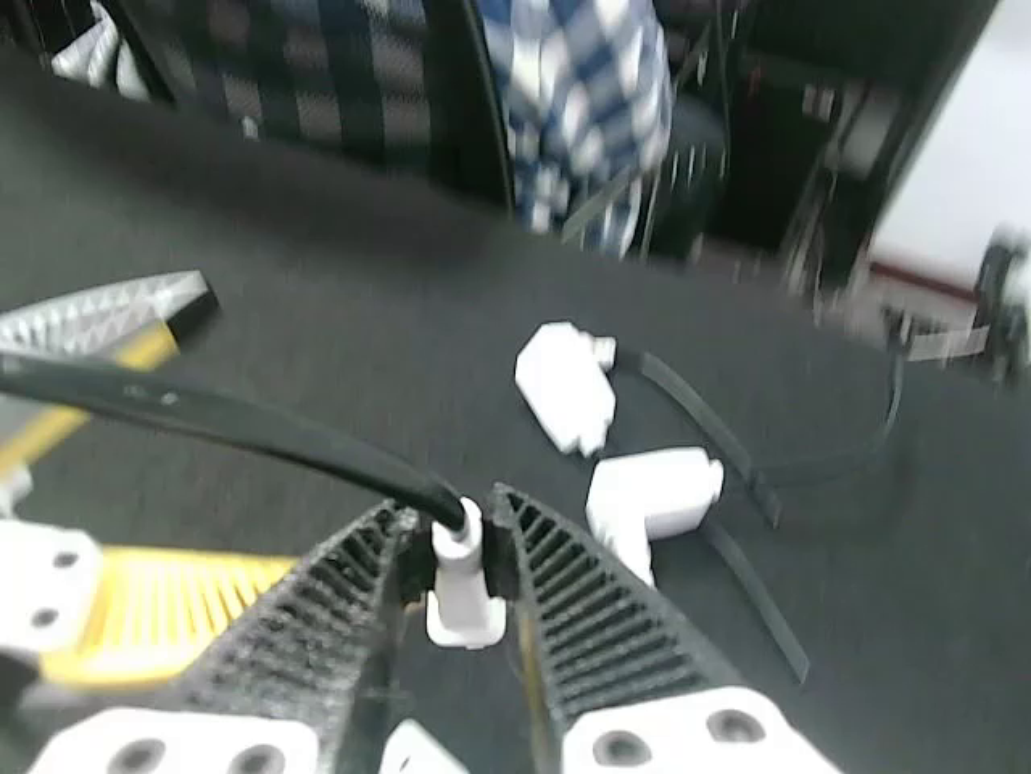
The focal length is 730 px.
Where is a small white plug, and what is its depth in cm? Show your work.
Position in the image: (564, 363)
Edges: (565, 323), (565, 452)
Size in the image = 452 − 323 = 129 px
Physical size ≈ 6.2 cm
Distance from the camera = focal length × physical size / size in the image = 730 × 6.2 / 129 = 35.1 cm
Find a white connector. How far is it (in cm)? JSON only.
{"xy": [463, 613], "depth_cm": 13.4}
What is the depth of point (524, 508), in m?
0.120
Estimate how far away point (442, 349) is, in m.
0.366
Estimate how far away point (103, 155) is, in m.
0.457
